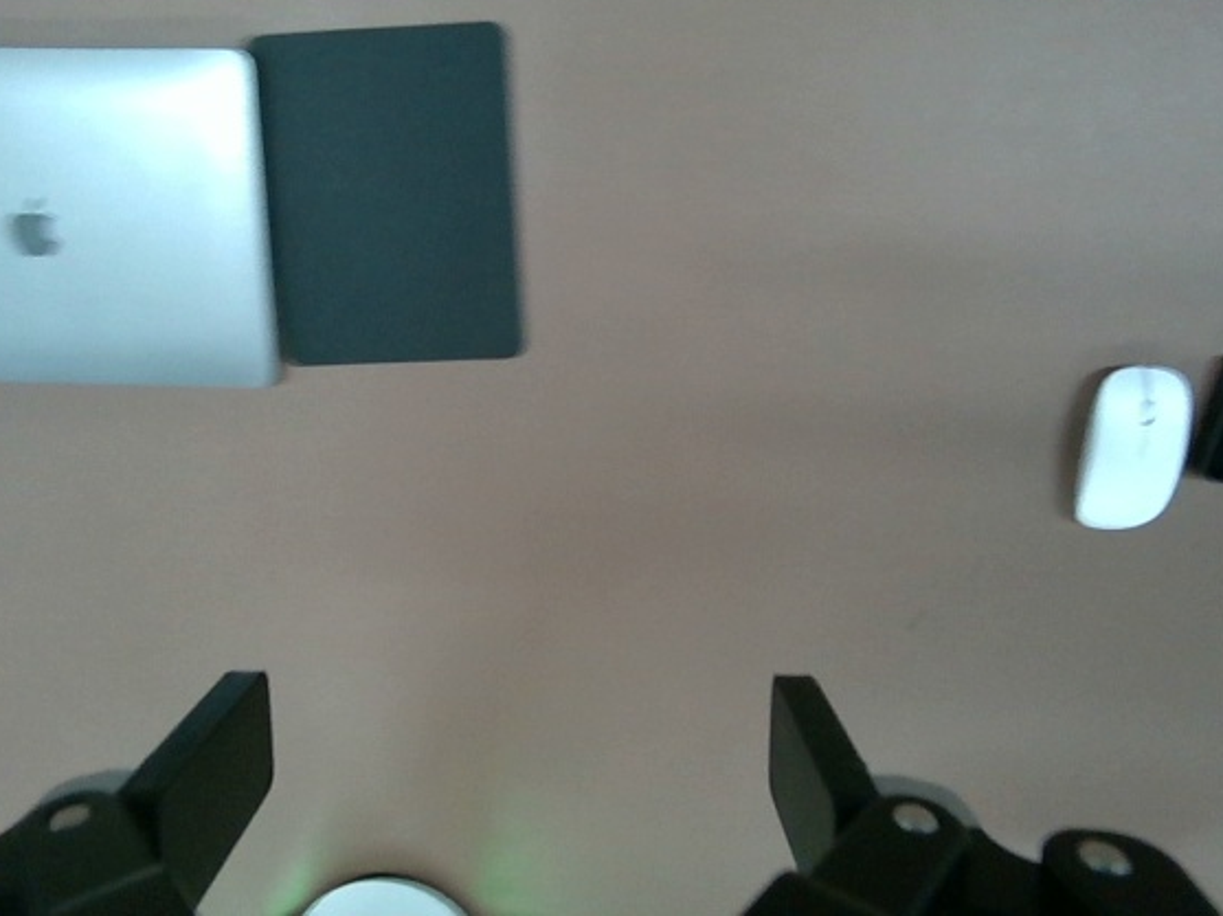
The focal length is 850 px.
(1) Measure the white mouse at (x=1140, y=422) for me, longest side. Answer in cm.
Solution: Around 11.1 cm, longest side.
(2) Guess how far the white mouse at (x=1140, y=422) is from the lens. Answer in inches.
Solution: 21.4 in, roughly.
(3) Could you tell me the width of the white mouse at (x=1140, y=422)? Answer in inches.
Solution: Looks like 2.5 in.
